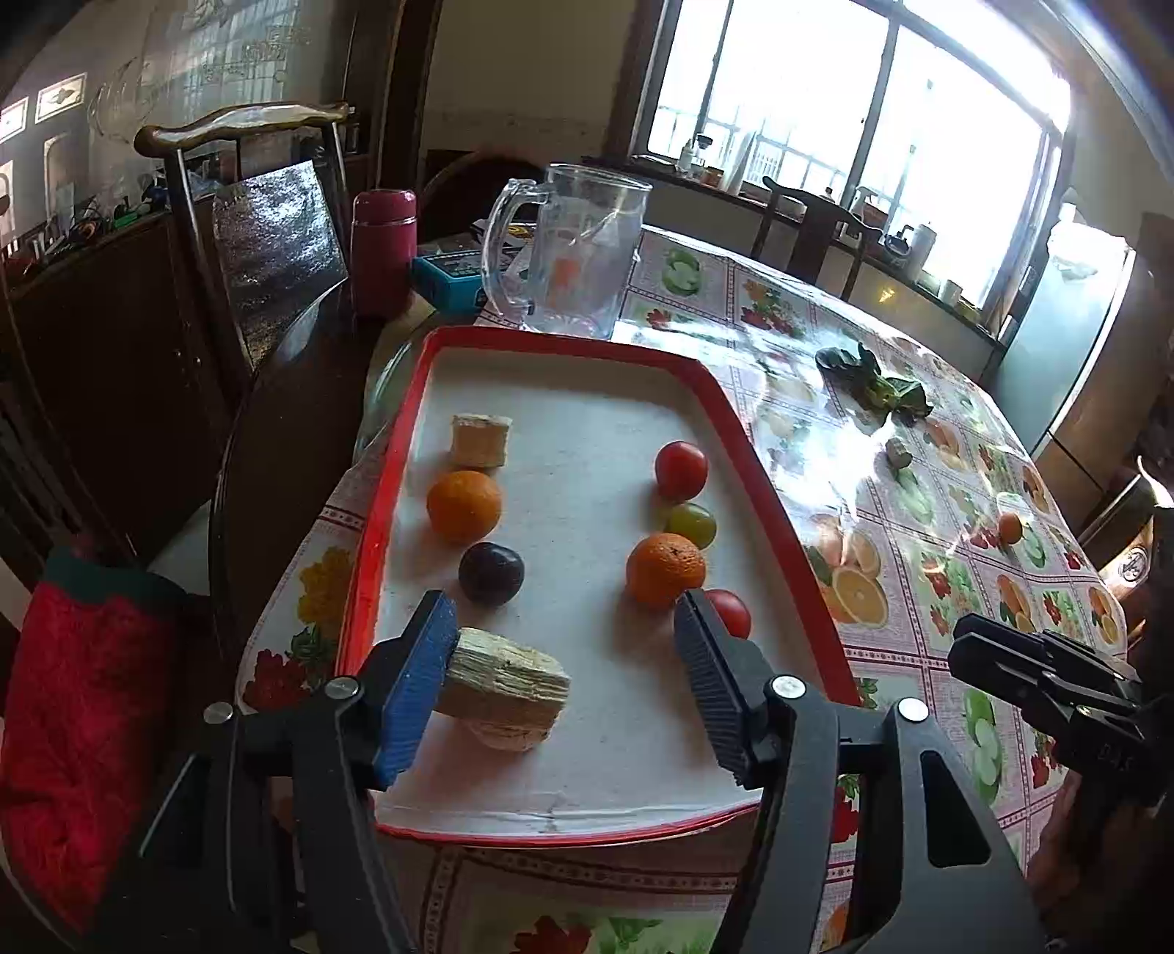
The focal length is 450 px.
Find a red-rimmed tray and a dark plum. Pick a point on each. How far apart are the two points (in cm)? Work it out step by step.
Red-rimmed tray: pixel (381, 528), depth ≈ 18.5 cm
Dark plum: pixel (491, 572), depth ≈ 18.0 cm
Difference across the image ≈ 5.3 cm
Depth difference = 18.5 - 18.0 = 0.5 cm
Straight-line distance = √(difference across the image² + depth difference²) = √(5.3² + 0.5²) = 5.3 cm
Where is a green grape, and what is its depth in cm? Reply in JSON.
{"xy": [691, 524], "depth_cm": 22.0}
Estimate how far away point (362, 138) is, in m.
1.06
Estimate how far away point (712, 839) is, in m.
0.13
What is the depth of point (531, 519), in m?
0.23
